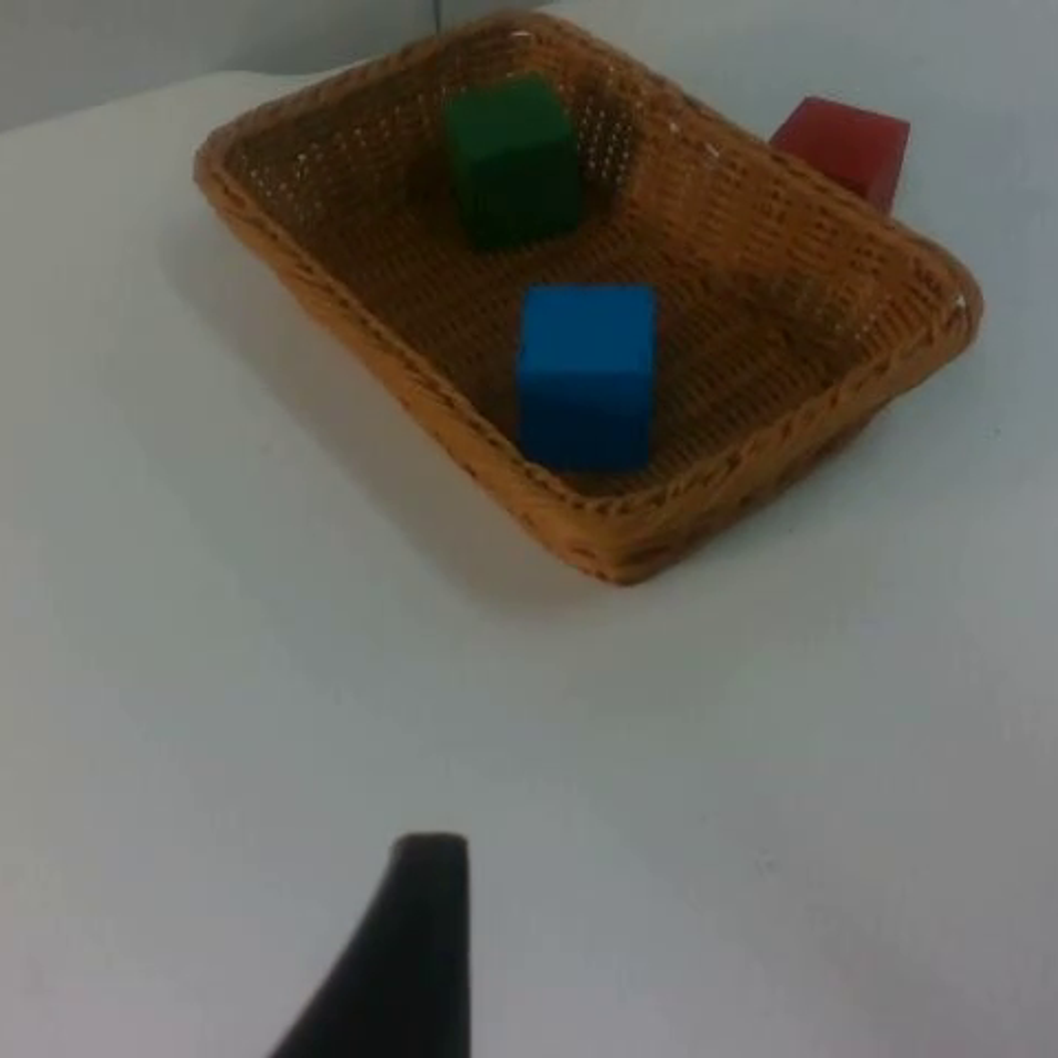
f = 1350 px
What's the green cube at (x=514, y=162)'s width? approximately 5.6 cm
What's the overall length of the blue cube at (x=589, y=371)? approximately 7.0 cm
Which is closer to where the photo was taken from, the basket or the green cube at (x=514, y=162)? the basket
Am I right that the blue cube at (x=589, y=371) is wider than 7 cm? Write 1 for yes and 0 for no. 0
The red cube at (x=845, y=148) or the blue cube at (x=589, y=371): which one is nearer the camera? the blue cube
